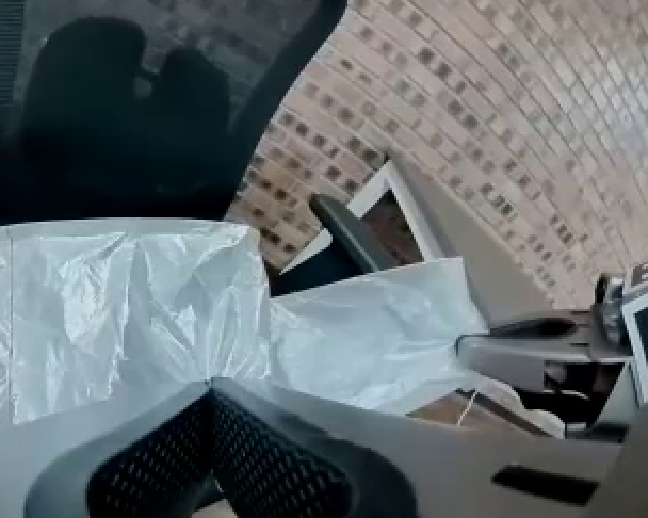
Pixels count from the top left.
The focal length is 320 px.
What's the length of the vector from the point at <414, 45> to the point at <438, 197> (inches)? 18.2 in
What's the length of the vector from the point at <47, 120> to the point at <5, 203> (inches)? 6.2 in
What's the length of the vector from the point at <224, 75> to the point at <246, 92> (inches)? 1.9 in
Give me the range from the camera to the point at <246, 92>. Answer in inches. 17.9 in
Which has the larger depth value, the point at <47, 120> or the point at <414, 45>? The point at <414, 45>
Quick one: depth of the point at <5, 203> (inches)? 12.1 in
